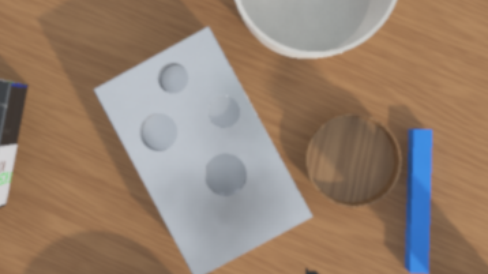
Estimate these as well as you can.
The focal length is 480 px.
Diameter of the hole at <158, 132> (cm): 2.1cm
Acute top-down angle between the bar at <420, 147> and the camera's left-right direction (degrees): 88 degrees
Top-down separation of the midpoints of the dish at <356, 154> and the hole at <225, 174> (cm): 7.2cm
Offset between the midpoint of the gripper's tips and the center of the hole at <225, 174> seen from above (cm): 2.1cm
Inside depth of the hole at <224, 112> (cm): 0.4cm
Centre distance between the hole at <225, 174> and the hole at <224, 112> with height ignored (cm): 3.4cm
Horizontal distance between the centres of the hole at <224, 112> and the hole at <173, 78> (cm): 3.3cm
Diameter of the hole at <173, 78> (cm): 1.7cm
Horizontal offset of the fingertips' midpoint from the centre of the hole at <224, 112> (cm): 5.3cm
